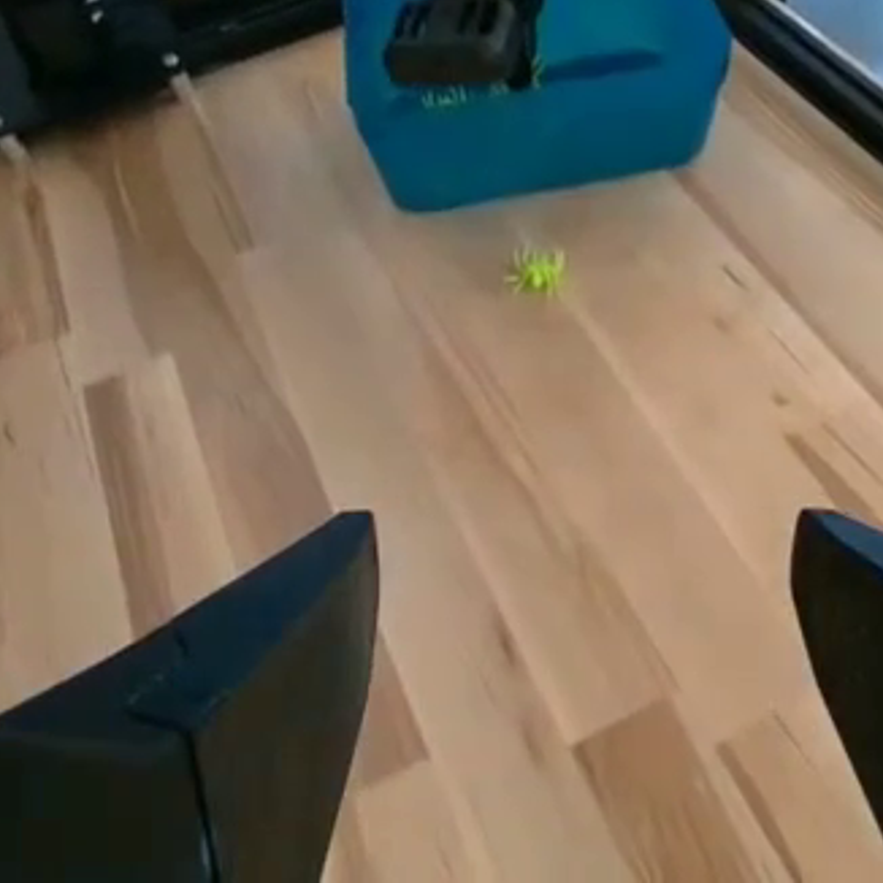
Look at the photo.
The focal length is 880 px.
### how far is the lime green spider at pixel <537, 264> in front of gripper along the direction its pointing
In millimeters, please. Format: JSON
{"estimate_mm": 328}

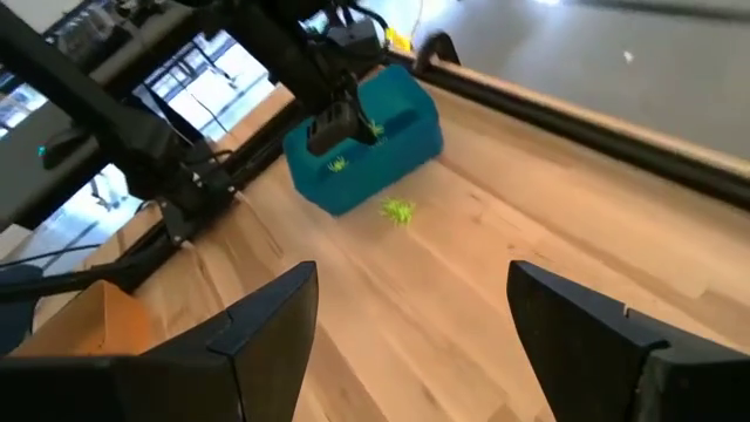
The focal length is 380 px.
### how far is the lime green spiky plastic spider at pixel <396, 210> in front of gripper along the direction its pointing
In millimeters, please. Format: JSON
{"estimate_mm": 319}

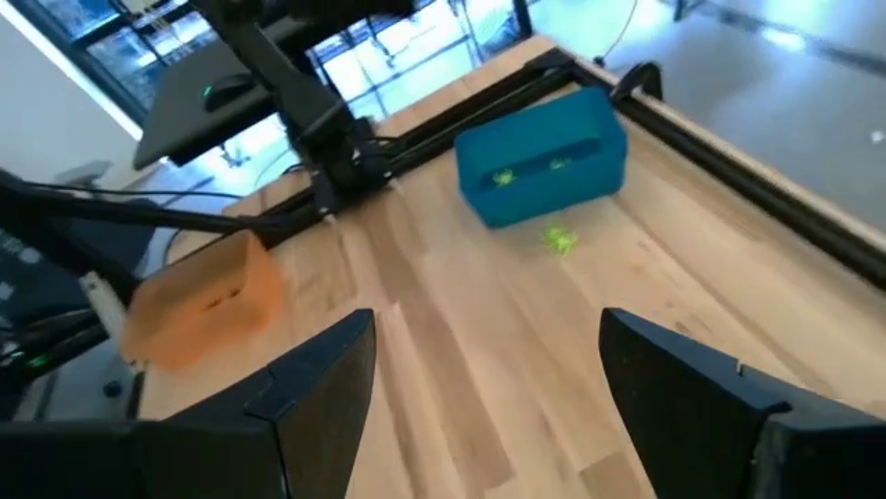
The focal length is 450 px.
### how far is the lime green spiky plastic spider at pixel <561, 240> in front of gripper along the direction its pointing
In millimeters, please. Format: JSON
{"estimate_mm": 368}

